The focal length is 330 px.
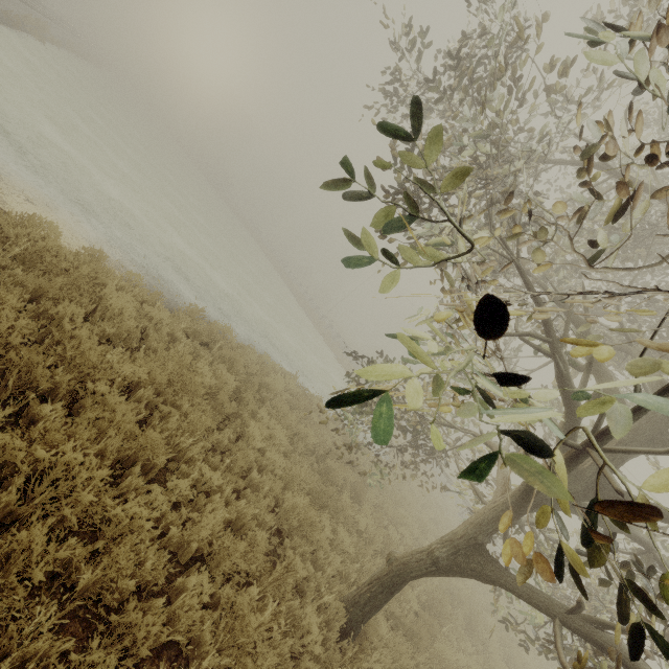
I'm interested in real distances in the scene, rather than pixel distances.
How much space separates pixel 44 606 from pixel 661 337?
11.0 meters

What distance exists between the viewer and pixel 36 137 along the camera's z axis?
10.3 meters

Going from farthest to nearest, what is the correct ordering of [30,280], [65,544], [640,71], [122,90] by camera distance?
1. [122,90]
2. [30,280]
3. [65,544]
4. [640,71]

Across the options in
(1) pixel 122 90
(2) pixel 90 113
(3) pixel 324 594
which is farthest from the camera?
(1) pixel 122 90

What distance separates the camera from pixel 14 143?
856 cm

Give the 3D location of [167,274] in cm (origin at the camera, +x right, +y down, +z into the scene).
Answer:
(-531, -191, 1066)

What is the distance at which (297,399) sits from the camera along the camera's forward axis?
10.9m

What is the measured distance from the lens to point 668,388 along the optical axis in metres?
2.02

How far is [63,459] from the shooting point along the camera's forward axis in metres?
3.09

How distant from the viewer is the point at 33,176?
8086mm

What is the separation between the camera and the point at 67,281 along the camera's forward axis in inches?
199

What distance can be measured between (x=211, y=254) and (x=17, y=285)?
51.2 feet

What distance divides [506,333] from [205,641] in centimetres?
481

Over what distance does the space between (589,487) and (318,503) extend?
16.0 ft

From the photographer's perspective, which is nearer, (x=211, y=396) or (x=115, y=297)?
(x=115, y=297)

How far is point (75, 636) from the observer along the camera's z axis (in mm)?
2771

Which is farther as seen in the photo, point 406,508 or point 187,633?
point 406,508

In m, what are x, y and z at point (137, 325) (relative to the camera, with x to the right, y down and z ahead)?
(-3.95, -0.18, 6.70)

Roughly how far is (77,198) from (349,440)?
36.0 feet

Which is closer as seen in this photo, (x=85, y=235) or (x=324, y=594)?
(x=324, y=594)

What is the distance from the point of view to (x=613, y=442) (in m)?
4.56
